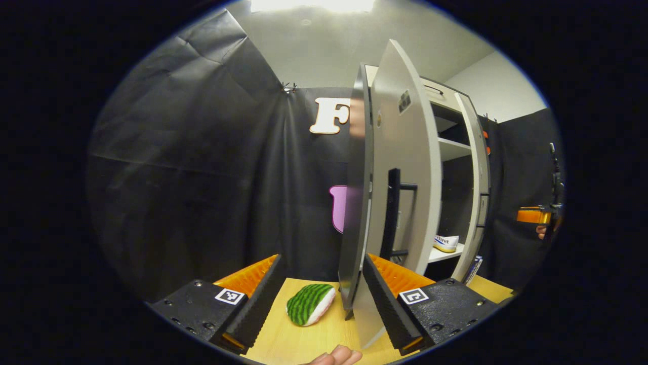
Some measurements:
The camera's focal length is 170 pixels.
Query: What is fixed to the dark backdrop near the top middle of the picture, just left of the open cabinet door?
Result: A white letter F
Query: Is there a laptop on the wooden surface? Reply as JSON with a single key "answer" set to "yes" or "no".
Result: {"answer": "no"}
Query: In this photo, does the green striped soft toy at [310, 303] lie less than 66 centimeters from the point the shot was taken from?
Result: yes
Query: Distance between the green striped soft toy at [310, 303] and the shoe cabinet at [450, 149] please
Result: Going straight from the green striped soft toy at [310, 303] to the shoe cabinet at [450, 149] covers 83.0 centimeters.
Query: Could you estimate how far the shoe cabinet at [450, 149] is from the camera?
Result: The z-distance from the camera to the shoe cabinet at [450, 149] is 48.9 centimeters.
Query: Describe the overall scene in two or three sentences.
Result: A gripper with two dark jaws and orange parts reaches over a light wooden surface, where a green striped object with a white side is lying. To the right, a pale cabinet stands with its door open, showing shelves inside. Black sheeting covers the walls, and a person's fingers show at the bottom edge.
